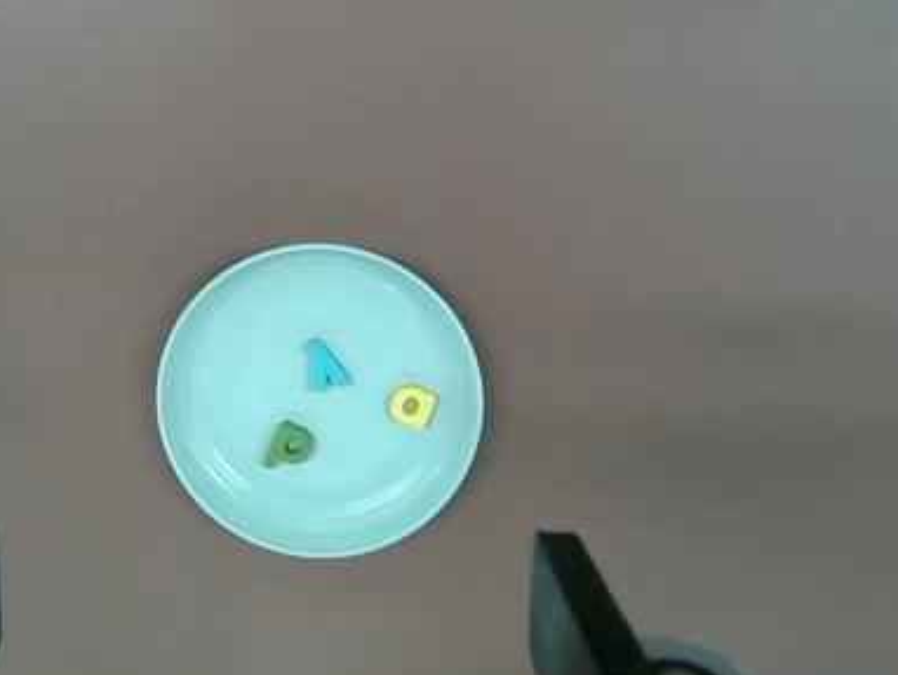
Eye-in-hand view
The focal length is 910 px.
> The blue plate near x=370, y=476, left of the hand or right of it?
right
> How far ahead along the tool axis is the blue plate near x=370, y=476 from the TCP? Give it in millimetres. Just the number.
398
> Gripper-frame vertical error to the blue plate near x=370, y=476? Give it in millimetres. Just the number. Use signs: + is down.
150
